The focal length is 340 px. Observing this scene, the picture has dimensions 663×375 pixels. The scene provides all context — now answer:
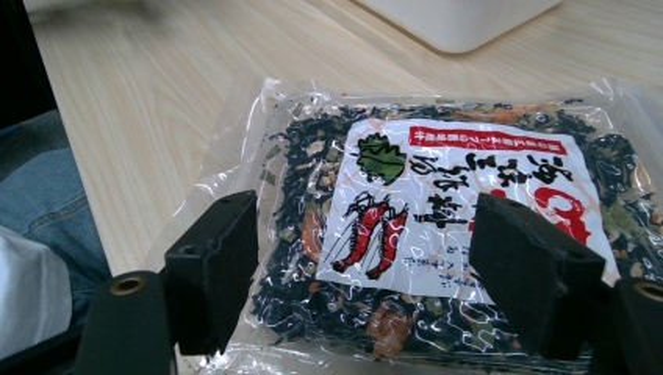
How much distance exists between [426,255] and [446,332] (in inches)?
1.24

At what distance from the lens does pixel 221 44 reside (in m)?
0.30

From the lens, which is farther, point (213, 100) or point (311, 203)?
point (213, 100)

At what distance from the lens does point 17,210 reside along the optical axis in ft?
1.07

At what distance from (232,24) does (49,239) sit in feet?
0.86

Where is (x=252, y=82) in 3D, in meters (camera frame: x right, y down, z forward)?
(-0.060, -0.080, 0.259)

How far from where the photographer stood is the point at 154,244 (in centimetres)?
18.4

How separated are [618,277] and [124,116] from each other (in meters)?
0.31

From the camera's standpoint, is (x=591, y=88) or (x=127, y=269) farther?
(x=591, y=88)

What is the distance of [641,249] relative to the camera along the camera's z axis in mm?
140

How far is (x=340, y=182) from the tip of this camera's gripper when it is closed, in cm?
6.2

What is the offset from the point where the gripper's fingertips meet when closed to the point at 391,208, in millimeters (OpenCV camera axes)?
(20, 4, 49)

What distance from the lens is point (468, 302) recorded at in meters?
0.13

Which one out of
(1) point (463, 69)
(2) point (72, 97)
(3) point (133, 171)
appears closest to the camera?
(3) point (133, 171)

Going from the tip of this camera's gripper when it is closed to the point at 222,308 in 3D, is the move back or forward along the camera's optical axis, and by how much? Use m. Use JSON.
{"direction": "back", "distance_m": 0.041}

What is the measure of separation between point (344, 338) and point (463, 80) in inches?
7.38

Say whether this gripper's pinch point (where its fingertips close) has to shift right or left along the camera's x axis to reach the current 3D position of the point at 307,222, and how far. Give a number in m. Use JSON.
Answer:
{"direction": "left", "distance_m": 0.020}

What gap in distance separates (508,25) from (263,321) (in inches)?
10.12

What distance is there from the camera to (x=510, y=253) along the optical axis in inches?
3.19

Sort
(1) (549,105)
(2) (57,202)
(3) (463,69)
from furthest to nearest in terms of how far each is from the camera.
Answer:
(2) (57,202) > (3) (463,69) > (1) (549,105)

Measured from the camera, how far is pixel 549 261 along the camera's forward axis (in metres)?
0.07

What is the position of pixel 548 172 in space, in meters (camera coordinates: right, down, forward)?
(0.104, -0.007, 0.162)

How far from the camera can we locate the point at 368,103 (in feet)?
0.69

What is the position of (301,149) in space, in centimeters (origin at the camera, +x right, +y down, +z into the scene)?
(-1.7, -2.2, 19.6)

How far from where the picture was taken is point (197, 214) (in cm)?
19.1

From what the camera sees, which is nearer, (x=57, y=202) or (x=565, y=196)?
(x=565, y=196)

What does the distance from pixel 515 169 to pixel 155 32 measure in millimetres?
336
